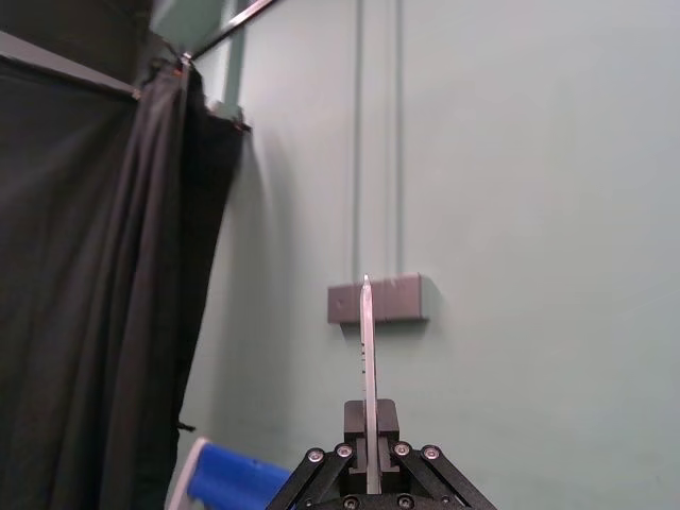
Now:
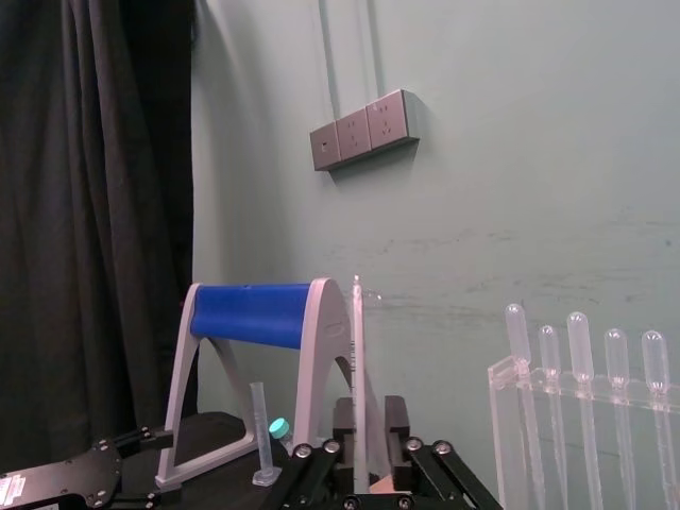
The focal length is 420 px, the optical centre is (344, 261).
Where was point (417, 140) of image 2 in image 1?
[426, 321]
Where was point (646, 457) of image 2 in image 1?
out of view
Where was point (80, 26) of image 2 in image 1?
[144, 162]
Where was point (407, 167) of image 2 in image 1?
[415, 341]
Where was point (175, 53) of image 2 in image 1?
[217, 186]
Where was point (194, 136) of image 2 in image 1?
[216, 256]
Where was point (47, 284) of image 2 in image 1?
[40, 387]
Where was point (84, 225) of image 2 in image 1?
[96, 337]
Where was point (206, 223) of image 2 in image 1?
[208, 340]
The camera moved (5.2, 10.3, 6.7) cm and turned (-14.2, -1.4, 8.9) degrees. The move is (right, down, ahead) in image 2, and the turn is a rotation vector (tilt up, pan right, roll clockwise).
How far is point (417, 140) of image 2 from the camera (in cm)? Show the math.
Match in image 1: (426, 321)
Lens distortion: small
With the camera's turn undone = (426, 321) rotated by (14.2, 1.4, -8.9) degrees = (437, 202)
Parallax in y = 202 - 140 = 62 px
Pixels from centre = 202 - 261 = -59 px
Depth = (focal length × move down - pixels from centre × move ahead) / parallax = (420 × 10.3 - (-59) × 6.7) / 62 = (4326 - (-395.3)) / 62 = 4721.3 / 62 = 76.2 cm
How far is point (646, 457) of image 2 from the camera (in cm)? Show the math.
Match in image 1: out of view, so can't triangulate
Depth ≈ 53.0 cm
